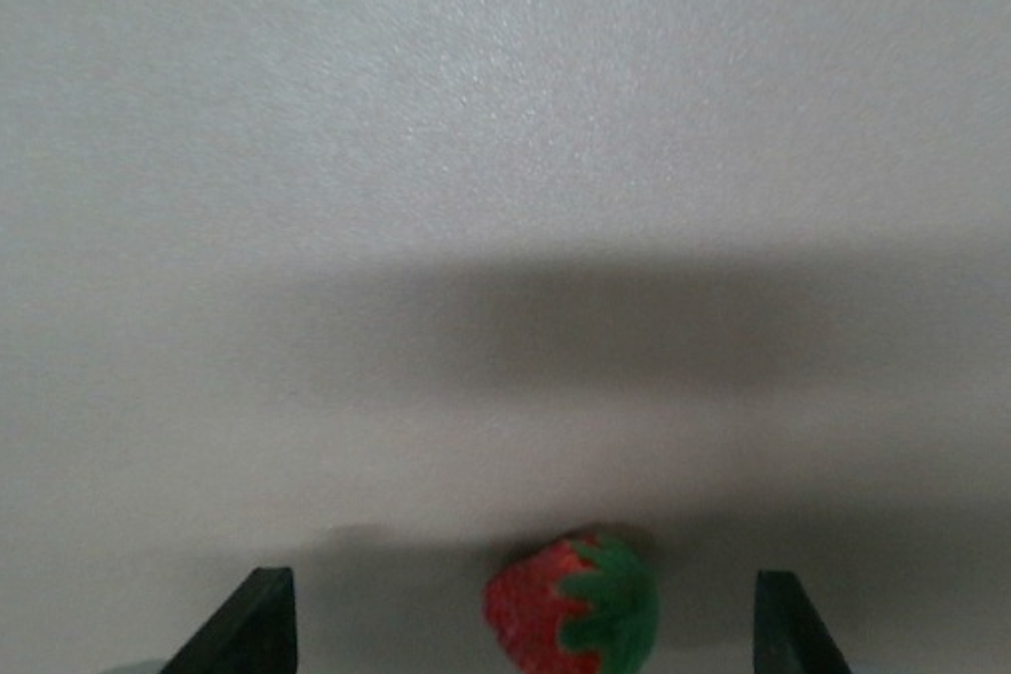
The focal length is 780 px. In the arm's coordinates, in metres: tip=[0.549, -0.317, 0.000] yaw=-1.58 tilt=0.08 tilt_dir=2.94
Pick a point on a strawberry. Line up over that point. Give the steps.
Strawberry: at (572, 610)
Spot straight below the gripper: (527, 587)
Gap right in the image ≈ 0.010 m
Gap up in the image ≈ 0.003 m
Image right, in the arm's axes = (cos(yaw), sin(yaw)) = (cos(-1.58), sin(-1.58)) = (-0.009, -1.000)
Image up, in the arm's axes = (-sin(yaw), cos(yaw)) = (1.000, -0.009)
Move = gap right × image right + gap up × image up = 0.010 × (-0.009, -1.000) + 0.003 × (1.000, -0.009) = (0.003, -0.010) m
New position = tip + move = (0.549, -0.317) + (0.003, -0.010) = (0.552, -0.327) m
Distance to move = √(0.003² + (-0.010)²) = 0.010 m
Lined up to begin with (within 0.02 m)? 0.010 < 0.02, so yes
